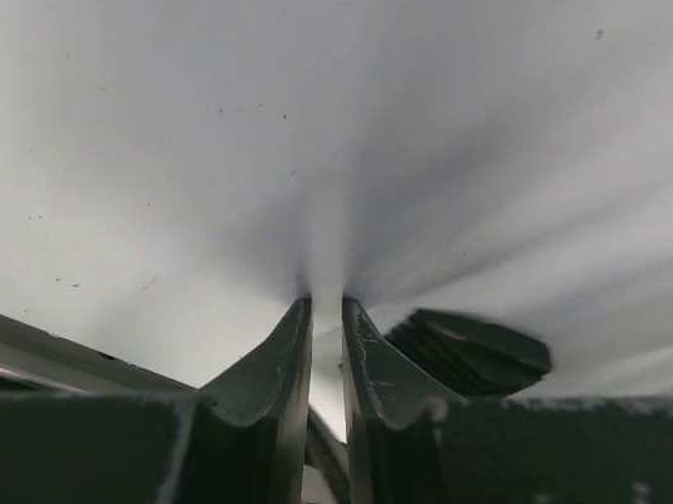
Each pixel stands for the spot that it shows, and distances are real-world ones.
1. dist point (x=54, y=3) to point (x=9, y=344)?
0.159 metres.
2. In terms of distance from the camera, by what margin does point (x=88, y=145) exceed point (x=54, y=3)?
0.023 metres.
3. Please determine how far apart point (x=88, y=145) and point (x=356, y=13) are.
0.062 metres.
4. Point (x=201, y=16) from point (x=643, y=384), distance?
0.203 metres.
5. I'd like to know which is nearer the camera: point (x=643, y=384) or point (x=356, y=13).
Point (x=356, y=13).
